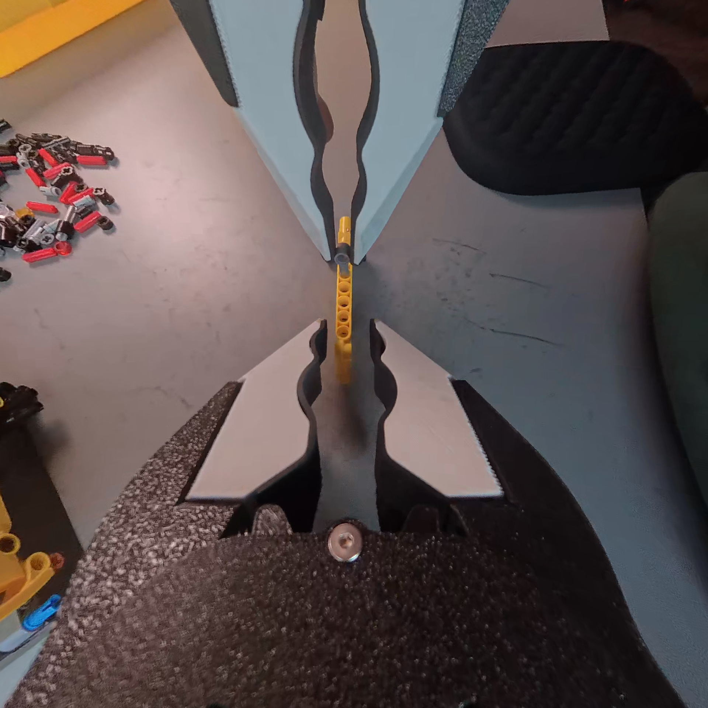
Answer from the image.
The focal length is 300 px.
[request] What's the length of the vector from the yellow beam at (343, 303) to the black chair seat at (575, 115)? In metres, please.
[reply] Approximately 0.211 metres
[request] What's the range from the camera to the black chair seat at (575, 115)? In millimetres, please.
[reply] Approximately 199 millimetres
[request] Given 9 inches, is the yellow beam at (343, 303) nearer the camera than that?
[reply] Yep
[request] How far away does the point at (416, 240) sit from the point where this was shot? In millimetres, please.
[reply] Approximately 189 millimetres
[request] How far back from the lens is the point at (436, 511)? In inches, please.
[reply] Approximately 2.4 inches
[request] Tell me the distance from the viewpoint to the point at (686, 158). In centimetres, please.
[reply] Approximately 20.0 centimetres
